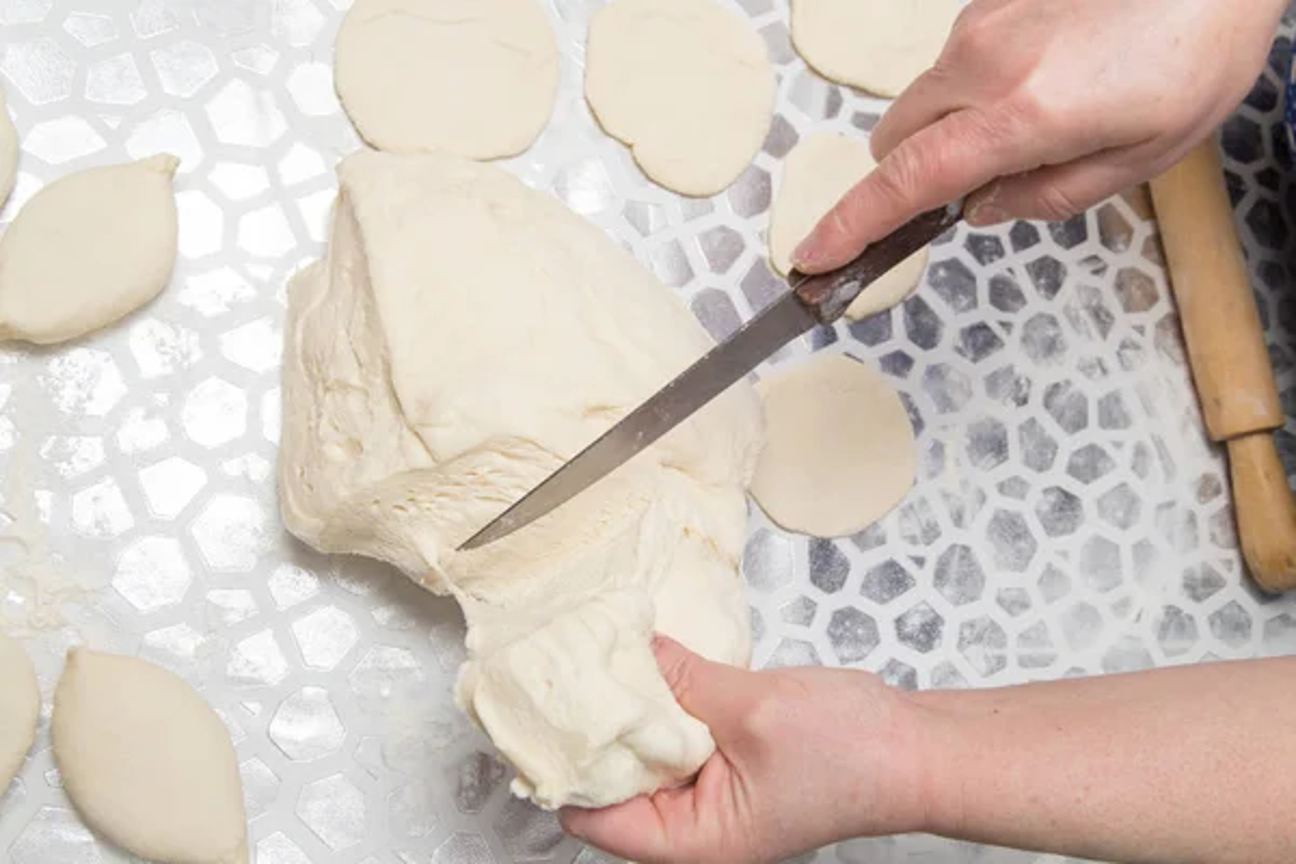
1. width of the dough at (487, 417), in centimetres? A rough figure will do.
I'd put it at 23 centimetres.
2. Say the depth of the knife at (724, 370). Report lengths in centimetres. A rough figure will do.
The depth is 86 centimetres.
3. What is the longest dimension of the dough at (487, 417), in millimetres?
345 millimetres end to end.
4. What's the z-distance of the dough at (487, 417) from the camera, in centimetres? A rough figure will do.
89 centimetres.
